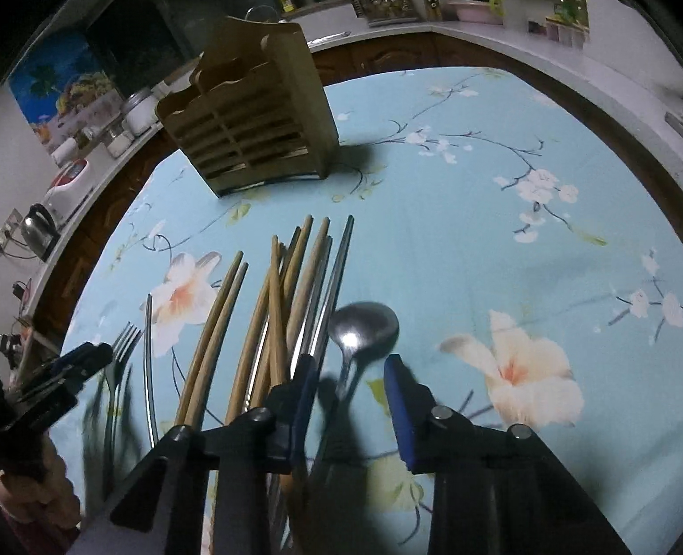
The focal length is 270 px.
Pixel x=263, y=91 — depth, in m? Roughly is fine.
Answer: about 0.17 metres
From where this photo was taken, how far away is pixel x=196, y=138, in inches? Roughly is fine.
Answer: about 9 inches
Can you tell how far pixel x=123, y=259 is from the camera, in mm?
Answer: about 304 millimetres
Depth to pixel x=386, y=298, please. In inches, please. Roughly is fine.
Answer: about 6 inches
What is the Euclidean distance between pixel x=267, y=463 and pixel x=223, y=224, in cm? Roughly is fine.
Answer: about 23 centimetres
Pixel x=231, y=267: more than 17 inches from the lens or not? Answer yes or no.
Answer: no
